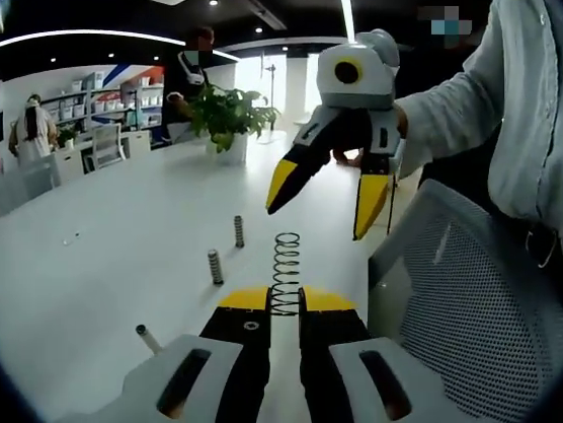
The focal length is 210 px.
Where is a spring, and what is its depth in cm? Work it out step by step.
Position in the image: (287, 272)
Edge pixels: (272, 273), (299, 273)
Size in pixels = 299 - 272 = 27 px
True size ≈ 3.9 cm
Distance = focal length · true size / size in pixels = 210 · 3.9 / 27 = 30.3 cm
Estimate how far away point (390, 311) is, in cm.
22.9
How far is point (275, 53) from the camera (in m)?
4.588
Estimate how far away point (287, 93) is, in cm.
478.8
